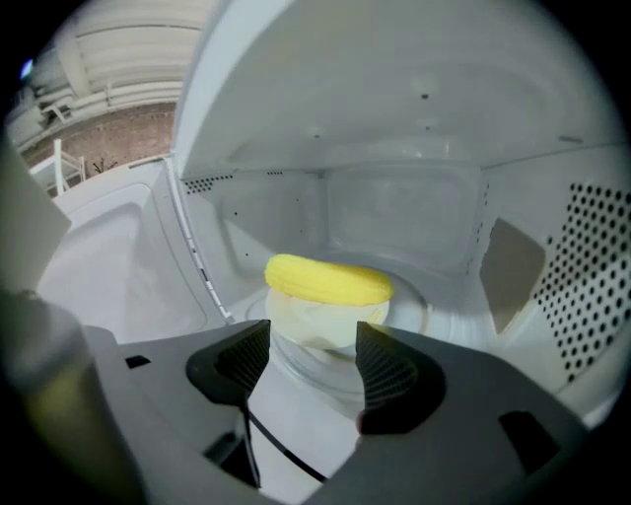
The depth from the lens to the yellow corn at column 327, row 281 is 16 cm.
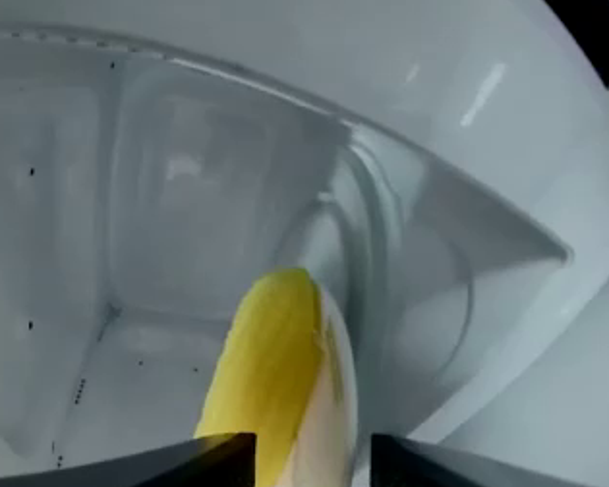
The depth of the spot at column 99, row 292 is 31 cm.
